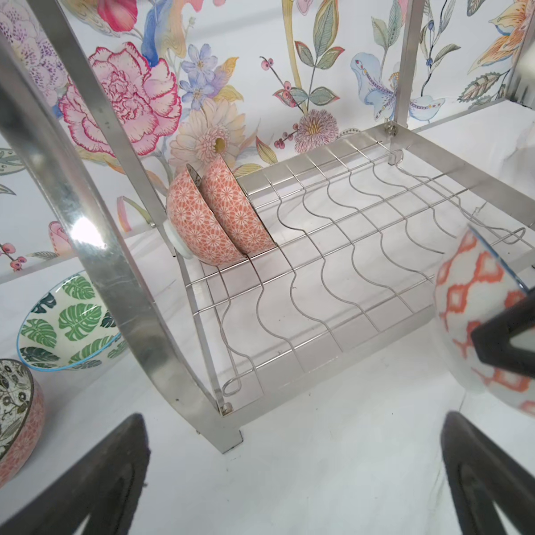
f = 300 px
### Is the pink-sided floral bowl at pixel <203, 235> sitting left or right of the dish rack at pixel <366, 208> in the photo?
left

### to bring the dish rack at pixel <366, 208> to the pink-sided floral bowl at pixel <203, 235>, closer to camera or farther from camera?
closer

